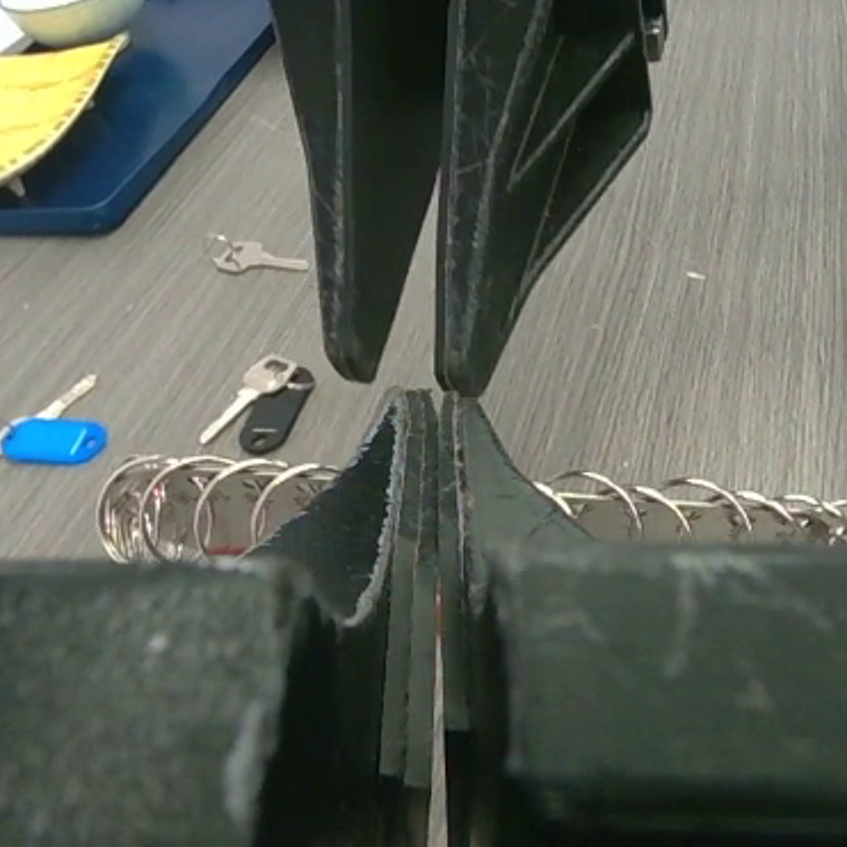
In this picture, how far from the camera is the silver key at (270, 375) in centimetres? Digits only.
40.0
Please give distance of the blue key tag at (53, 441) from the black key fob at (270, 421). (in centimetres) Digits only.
9.8
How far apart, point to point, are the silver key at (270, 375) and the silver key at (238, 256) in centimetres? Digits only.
9.6
